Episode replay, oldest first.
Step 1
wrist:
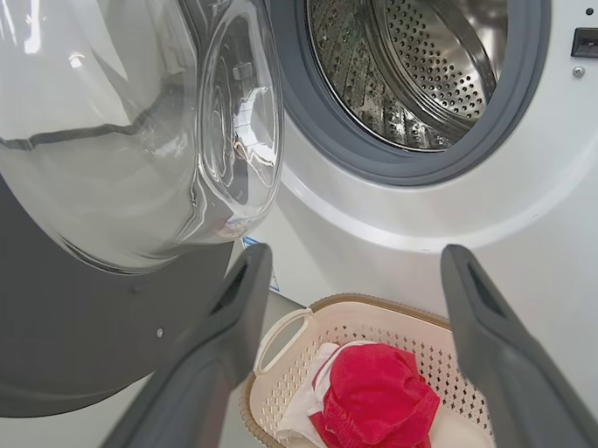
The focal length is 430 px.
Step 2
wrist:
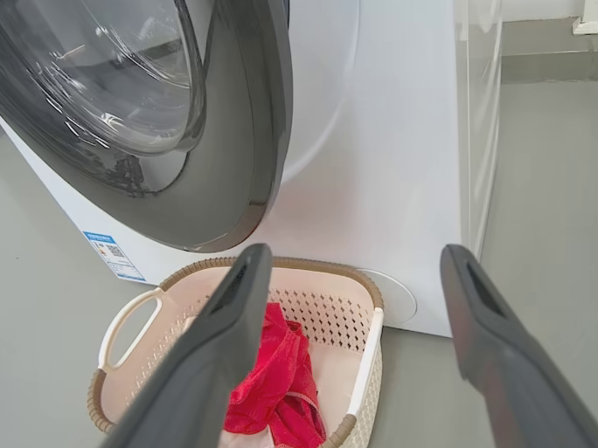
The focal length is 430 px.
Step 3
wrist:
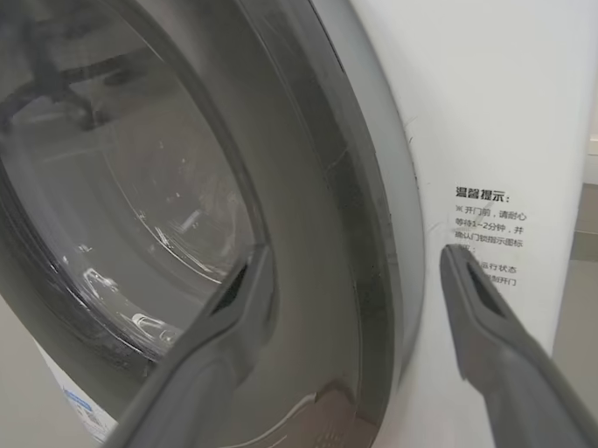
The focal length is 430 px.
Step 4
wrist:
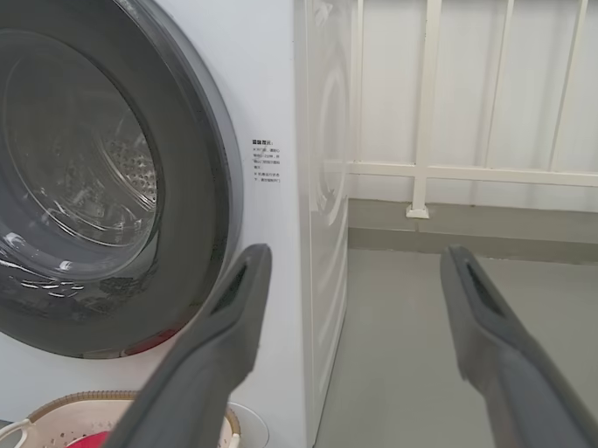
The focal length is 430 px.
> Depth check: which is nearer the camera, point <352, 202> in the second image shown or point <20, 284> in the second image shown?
Point <352, 202> in the second image shown
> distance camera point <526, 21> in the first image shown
About 12.4 in
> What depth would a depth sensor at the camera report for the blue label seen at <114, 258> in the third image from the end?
About 29.4 in
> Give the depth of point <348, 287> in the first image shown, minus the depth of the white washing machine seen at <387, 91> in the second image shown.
12.5 in
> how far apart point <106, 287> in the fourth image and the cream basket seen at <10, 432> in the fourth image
About 8.8 in
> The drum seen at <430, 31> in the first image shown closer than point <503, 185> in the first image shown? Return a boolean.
False
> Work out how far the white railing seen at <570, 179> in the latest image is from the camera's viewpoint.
About 46.3 in
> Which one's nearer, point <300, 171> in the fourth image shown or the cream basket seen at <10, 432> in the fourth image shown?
Point <300, 171> in the fourth image shown
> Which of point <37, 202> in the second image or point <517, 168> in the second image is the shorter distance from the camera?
Point <517, 168> in the second image
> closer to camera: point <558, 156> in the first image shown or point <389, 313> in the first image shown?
Point <558, 156> in the first image shown
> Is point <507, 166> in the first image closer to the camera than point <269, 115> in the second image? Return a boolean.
False
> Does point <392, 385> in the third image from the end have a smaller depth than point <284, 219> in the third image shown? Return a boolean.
False
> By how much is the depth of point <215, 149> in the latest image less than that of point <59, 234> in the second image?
22.1 in
